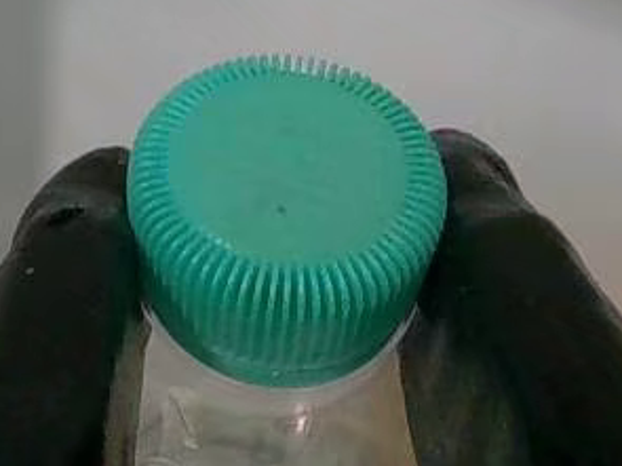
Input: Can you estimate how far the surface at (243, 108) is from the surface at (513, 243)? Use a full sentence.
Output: Measured in 3D, the distance from the surface at (513, 243) to the surface at (243, 108) is 30 millimetres.
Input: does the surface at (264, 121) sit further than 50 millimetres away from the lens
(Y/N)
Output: Y.
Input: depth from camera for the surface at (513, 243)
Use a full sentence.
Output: The picture puts the surface at (513, 243) at a depth of 78 millimetres.
